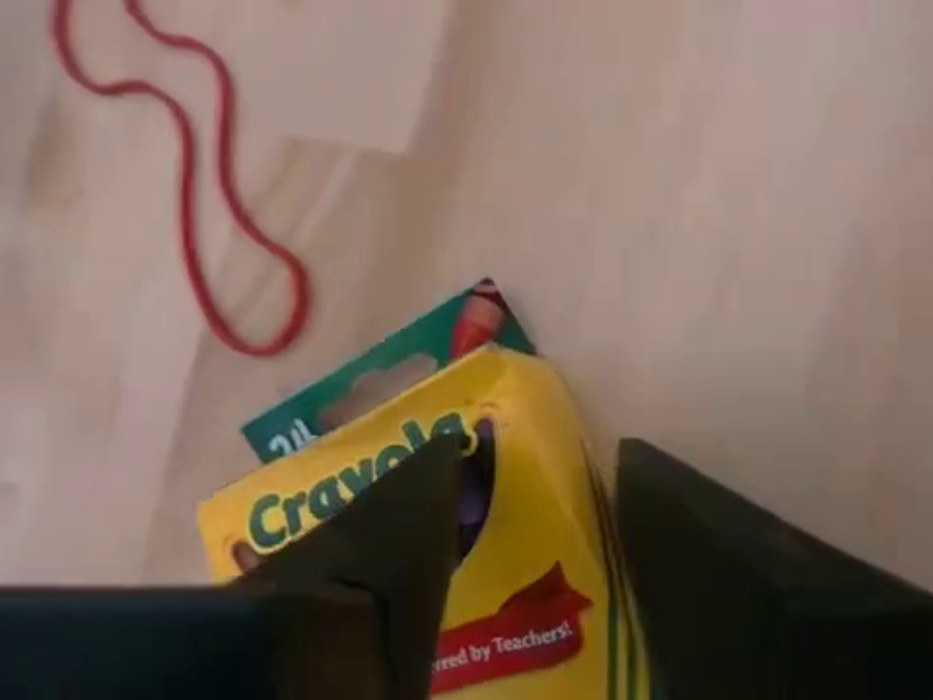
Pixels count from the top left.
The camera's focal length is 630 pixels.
Question: Tell me the up/down offset of the yellow-and-green crayon box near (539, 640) relative to the end effector's line of sight in the wrist image. Use cm.
Answer: down by 1.9 centimeters

